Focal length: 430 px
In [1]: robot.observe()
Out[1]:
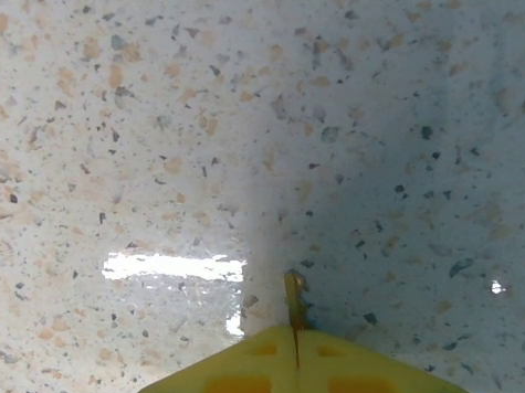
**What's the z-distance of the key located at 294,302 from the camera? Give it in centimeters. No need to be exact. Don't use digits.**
Nine centimetres

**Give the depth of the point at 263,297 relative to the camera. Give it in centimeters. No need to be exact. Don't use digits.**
Nine centimetres

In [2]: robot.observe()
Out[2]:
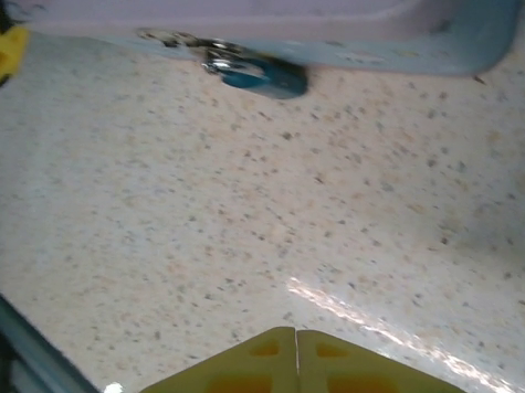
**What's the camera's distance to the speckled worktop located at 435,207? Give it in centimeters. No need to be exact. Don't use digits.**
Fifteen centimetres

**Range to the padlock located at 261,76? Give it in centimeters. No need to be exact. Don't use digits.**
Sixteen centimetres

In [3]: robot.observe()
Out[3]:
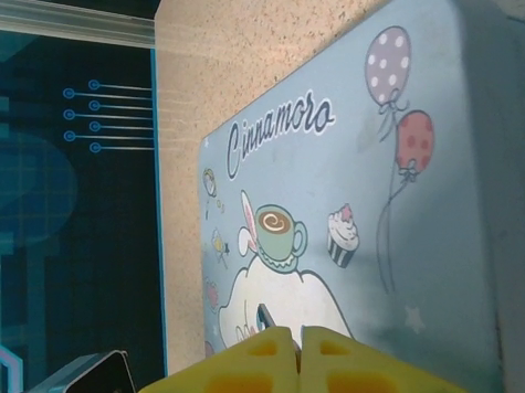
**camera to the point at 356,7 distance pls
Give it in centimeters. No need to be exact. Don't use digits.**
Twenty-three centimetres

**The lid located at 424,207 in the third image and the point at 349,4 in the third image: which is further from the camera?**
The point at 349,4 in the third image

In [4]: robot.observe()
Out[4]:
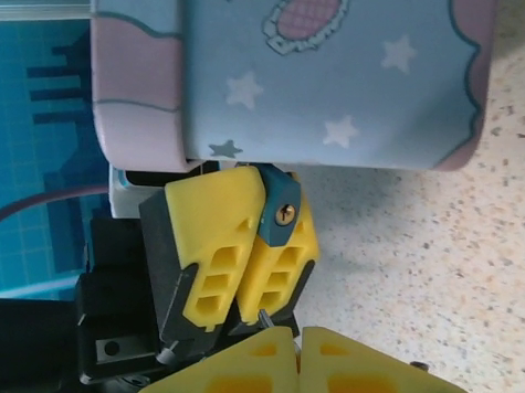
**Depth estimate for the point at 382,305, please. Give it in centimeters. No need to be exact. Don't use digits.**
Twenty-five centimetres

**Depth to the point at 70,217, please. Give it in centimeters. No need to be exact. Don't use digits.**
Seventy-seven centimetres

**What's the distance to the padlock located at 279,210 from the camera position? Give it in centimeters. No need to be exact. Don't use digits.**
Fifteen centimetres

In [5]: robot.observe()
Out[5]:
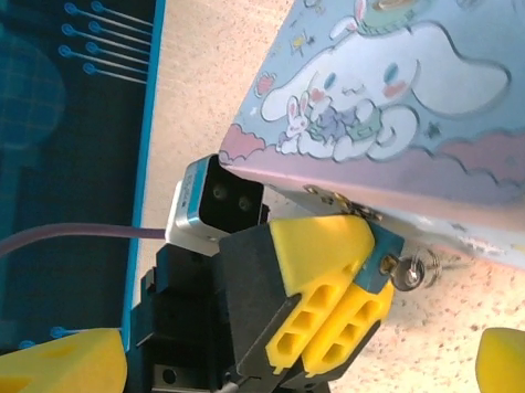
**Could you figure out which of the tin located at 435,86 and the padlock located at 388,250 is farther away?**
The padlock

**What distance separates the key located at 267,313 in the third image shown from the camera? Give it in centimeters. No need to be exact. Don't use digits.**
Sixteen centimetres

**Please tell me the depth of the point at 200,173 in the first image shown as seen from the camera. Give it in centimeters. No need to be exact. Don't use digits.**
Nine centimetres

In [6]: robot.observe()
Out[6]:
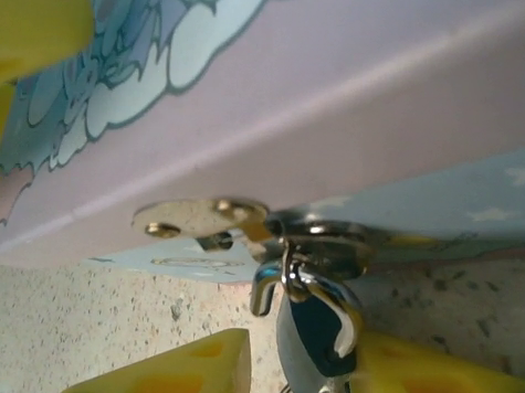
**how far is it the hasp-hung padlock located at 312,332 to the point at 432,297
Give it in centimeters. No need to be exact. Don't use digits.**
Three centimetres

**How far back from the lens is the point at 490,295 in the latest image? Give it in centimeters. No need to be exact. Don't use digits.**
Nine centimetres

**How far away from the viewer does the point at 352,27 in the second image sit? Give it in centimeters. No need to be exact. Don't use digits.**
Nine centimetres

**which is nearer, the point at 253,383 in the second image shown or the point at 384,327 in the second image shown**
The point at 253,383 in the second image shown

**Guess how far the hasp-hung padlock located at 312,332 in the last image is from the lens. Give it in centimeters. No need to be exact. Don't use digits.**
Nine centimetres

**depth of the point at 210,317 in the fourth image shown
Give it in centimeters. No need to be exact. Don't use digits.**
Seventeen centimetres

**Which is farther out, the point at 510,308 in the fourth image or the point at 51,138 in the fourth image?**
The point at 51,138 in the fourth image

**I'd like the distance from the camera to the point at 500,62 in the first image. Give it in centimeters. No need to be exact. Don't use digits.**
Seven centimetres

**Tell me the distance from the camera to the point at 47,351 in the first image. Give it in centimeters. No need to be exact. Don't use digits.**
Eleven centimetres

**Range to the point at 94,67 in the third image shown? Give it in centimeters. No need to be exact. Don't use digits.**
Seventy-six centimetres

